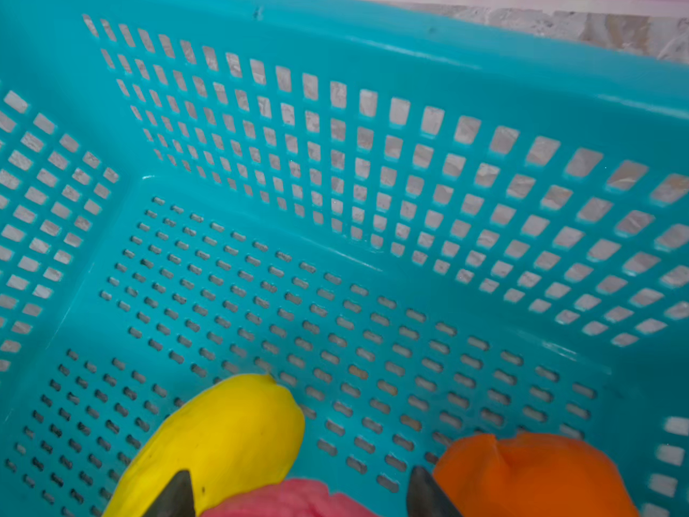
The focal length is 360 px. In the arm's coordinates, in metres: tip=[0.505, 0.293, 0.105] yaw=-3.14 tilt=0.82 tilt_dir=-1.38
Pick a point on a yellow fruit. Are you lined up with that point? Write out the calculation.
Yellow fruit: at (231, 437)
Spot straight below the gripper: (292, 488)
Gap right in the picture ≈ -0.029 m
Gap up in the picture ≈ 0.010 m
Picture right, in the arm's axes = (cos(yaw), sin(yaw)) = (cos(-3.14), sin(-3.14)) = (-1.000, -0.002)
Picture up, in the arm's axes = (-sin(yaw), cos(yaw)) = (0.002, -1.000)
Move = gap right * picture right + gap up * picture up = -0.029 * (-1.000, -0.002) + 0.010 * (0.002, -1.000) = (0.029, -0.010) m
New position = tip + move = (0.505, 0.293) + (0.029, -0.010) = (0.534, 0.283) m
Length of the move = sqrt(0.029^2 + (-0.010)^2) = 0.031 m
Lined up (within 0.02 m)? 0.031 >= 0.02, so no
